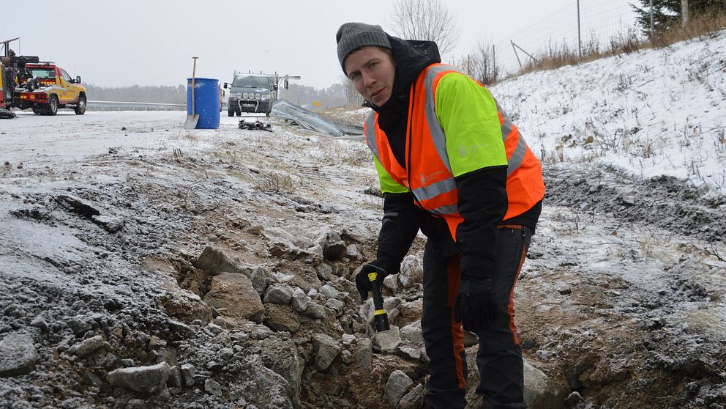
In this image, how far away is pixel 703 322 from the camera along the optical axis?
2.83 metres

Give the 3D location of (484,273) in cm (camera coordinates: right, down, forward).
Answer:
(41, 23, 183)

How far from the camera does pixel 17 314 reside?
2107 millimetres

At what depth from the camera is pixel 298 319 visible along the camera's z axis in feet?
9.93

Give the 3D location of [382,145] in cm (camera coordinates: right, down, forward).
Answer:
(8, -25, 232)

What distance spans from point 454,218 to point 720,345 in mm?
1596

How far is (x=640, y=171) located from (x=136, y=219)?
18.9ft

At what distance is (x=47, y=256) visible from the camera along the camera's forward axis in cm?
257

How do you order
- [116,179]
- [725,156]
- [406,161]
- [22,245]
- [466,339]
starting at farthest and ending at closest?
1. [725,156]
2. [116,179]
3. [466,339]
4. [22,245]
5. [406,161]

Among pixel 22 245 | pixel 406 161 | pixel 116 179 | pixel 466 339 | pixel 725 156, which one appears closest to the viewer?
pixel 406 161

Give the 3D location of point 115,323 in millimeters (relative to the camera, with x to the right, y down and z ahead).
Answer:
(-1040, 501, 2283)

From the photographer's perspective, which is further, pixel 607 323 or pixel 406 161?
pixel 607 323

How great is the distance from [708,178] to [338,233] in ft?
13.4

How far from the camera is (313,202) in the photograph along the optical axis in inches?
210

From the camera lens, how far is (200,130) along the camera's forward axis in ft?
40.1

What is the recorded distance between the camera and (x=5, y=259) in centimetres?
241

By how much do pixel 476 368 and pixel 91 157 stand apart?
4.71 metres

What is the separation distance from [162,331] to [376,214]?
309cm

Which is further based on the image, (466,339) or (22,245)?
(466,339)

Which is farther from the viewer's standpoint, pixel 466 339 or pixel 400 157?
pixel 466 339

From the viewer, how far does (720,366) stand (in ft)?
8.18

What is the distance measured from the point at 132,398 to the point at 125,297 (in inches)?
21.9

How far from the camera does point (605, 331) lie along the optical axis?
2938mm
